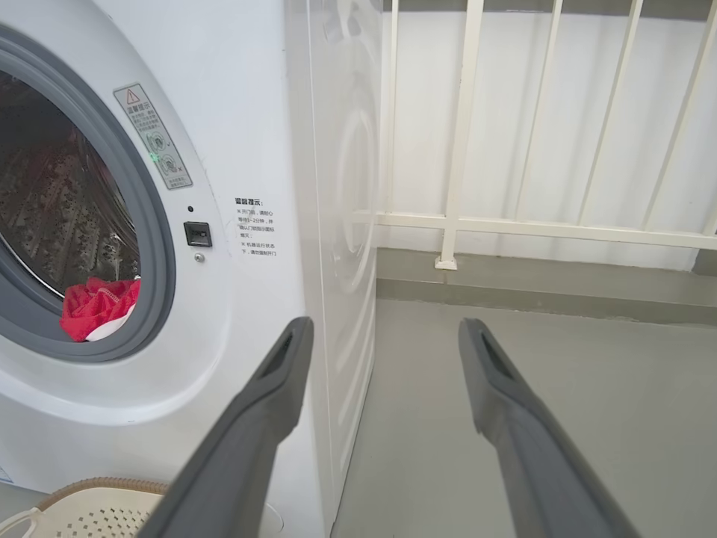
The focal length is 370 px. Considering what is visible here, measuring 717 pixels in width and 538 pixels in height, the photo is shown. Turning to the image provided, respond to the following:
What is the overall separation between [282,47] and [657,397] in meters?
1.036

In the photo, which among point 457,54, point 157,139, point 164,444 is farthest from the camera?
point 457,54

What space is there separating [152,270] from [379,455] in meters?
0.529

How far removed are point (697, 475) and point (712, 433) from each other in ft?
0.503

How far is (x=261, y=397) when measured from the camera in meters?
0.078

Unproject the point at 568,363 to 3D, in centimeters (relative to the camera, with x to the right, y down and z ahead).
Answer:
(56.0, 25.1, 92.9)

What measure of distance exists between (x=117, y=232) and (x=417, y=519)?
0.817 metres

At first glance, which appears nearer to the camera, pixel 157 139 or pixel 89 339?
pixel 157 139

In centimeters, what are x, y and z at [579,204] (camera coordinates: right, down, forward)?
(76.2, -22.5, 124.3)

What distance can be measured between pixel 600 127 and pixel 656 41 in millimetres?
264

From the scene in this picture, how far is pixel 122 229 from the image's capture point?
2.670 feet

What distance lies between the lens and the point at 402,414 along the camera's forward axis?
77.0 cm

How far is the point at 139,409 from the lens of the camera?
0.447m

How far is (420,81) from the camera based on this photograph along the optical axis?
3.976ft

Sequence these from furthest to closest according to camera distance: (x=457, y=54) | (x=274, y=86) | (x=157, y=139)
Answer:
(x=457, y=54) → (x=157, y=139) → (x=274, y=86)

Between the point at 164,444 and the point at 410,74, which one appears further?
the point at 410,74

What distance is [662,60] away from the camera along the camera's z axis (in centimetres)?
105.8

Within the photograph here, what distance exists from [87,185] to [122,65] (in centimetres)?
58.9

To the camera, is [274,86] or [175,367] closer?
[274,86]

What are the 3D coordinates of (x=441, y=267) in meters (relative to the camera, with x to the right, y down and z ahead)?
(0.296, -0.004, 1.309)

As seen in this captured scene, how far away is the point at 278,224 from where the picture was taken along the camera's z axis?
30.1cm

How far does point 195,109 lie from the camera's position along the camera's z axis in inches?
10.93

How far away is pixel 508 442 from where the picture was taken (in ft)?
0.229
